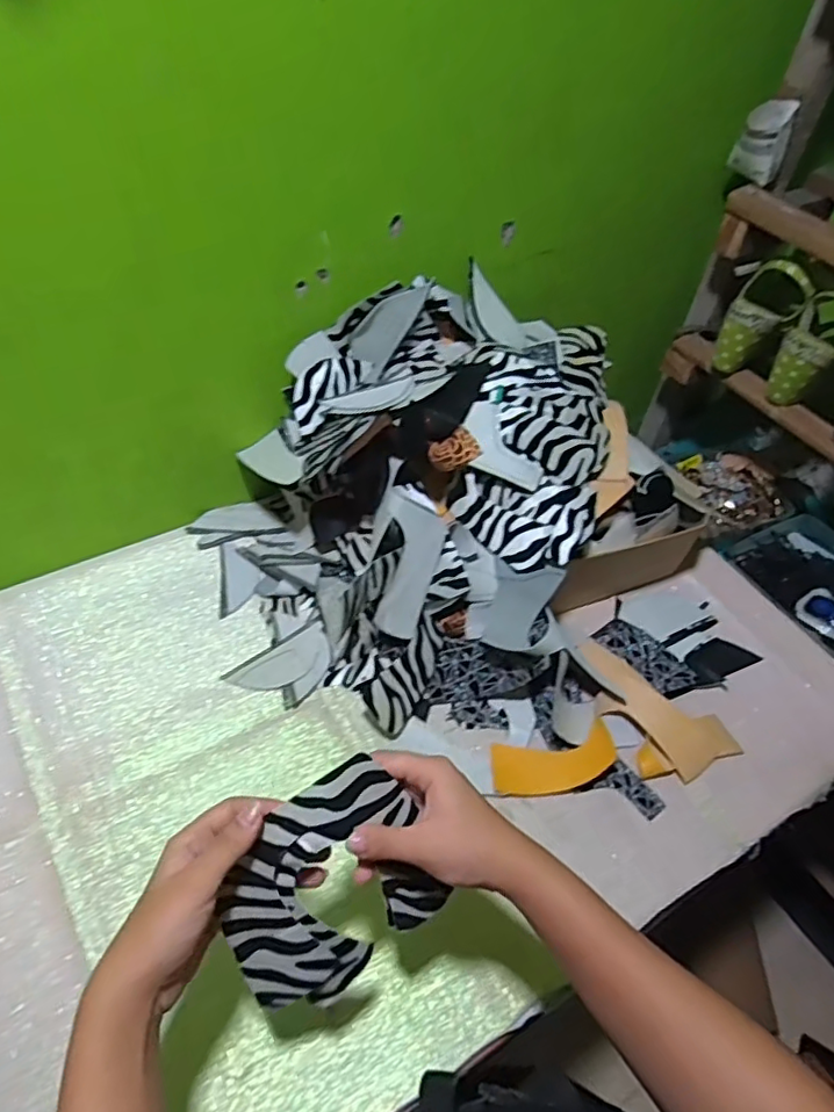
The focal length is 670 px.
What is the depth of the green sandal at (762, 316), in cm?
86.0
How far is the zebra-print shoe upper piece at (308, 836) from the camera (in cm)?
41.5
